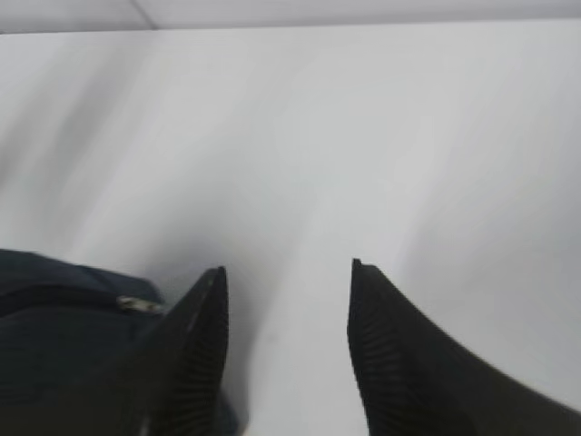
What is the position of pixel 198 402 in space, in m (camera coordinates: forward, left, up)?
(0.086, 0.018, -0.039)

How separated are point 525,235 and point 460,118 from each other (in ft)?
0.292

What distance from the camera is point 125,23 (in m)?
0.535

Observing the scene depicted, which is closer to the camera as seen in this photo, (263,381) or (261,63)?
(263,381)

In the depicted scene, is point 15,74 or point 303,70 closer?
point 303,70

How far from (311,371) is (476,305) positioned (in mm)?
101

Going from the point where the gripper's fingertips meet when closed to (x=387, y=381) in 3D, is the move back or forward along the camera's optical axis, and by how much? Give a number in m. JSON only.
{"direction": "back", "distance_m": 0.036}

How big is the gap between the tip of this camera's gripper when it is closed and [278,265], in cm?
18.5

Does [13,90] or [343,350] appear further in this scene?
[13,90]

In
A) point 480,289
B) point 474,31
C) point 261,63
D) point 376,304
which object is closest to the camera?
point 376,304

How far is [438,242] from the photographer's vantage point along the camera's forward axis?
0.869ft

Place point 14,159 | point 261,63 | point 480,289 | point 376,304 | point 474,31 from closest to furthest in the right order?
point 376,304 < point 480,289 < point 474,31 < point 261,63 < point 14,159

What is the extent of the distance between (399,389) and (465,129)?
0.246 meters

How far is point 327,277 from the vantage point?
11.26 inches

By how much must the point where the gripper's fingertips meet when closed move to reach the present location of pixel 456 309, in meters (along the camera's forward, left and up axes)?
(0.124, -0.091, -0.034)

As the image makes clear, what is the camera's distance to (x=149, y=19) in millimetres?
508

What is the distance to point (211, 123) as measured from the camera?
0.400 meters

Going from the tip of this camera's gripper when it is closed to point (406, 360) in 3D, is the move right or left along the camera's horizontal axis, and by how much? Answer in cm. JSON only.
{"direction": "right", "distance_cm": 2.0}

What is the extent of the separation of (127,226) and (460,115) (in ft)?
0.923

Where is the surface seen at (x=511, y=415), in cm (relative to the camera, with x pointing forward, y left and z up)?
(5.8, -2.8, -2.8)

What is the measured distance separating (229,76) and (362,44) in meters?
0.129

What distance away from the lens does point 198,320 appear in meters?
0.087

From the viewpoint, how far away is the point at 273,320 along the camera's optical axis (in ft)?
0.948

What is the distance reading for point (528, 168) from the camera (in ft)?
0.858

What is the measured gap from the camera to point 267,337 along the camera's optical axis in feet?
0.936

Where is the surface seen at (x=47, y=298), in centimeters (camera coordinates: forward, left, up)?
(19.8, 10.8, -4.3)

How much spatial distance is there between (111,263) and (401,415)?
1.130ft
